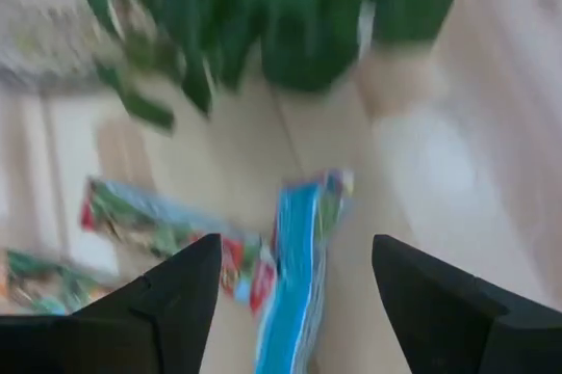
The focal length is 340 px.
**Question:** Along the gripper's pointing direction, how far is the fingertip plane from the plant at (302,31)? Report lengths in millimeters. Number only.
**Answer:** 9

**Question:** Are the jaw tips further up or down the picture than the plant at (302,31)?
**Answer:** down

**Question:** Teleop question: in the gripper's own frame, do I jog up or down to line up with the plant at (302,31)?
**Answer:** up

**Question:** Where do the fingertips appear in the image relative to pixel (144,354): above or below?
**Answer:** above

